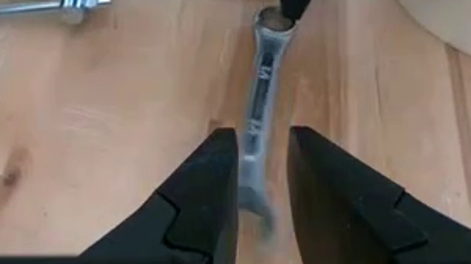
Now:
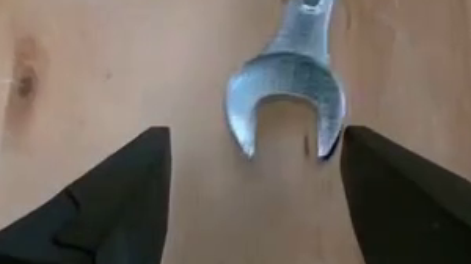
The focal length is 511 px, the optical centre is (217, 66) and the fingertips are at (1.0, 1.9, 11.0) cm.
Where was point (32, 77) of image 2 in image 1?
[17, 175]
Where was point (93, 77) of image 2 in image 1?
[62, 184]
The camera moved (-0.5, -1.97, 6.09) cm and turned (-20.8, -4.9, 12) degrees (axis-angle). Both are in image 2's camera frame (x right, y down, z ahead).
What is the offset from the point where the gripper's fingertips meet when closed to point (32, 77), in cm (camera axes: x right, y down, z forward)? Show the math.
In image 1: (17, 175)
Lens distortion: small
Corrected for the turn = (17, 175) rotated by (20.8, 4.9, -12) degrees = (76, 21)
Shift in y = 21 - 77 = -56 px
Pixels from centre = 21 - 66 = -45 px
Depth = (focal length × move down - pixels from centre × move ahead) / shift = (511 × (-1.97) - (-45) × 6.09) / (-56) = (-1006.67 - (-274.05)) / (-56) = -732.62 / (-56) = 13.1 cm
Right of the camera = (x - centre x) × depth / focal length = (32 - 217) × 13.1 / 511 = -4.7 cm
Down from the camera = (y - centre y) × depth / focal length = (77 - 66) × 13.1 / 511 = 0.3 cm
Offset = (right, down, depth) - fingertips = (-4.7, 0.3, 13.1) - (1.0, 1.9, 11.0) = (-5.7, -1.6, 2.1) cm
Is that point where the fingertips would close? no
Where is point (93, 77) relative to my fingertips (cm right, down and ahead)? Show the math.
In image 1: (62, 184)
Lens distortion: small
Corrected for the turn = (62, 184) rotated by (20.8, 4.9, -12) degrees = (120, 21)
Shift in y = 21 - 77 = -56 px
Pixels from centre = 21 - 66 = -45 px
Depth = (focal length × move down - pixels from centre × move ahead) / shift = (511 × (-1.97) - (-45) × 6.09) / (-56) = (-1006.67 - (-274.05)) / (-56) = -732.62 / (-56) = 13.1 cm
Right of the camera = (x - centre x) × depth / focal length = (93 - 217) × 13.1 / 511 = -3.2 cm
Down from the camera = (y - centre y) × depth / focal length = (77 - 66) × 13.1 / 511 = 0.3 cm
Offset = (right, down, depth) - fingertips = (-3.2, 0.3, 13.1) - (1.0, 1.9, 11.0) = (-4.2, -1.6, 2.1) cm
Is that point where the fingertips would close? no
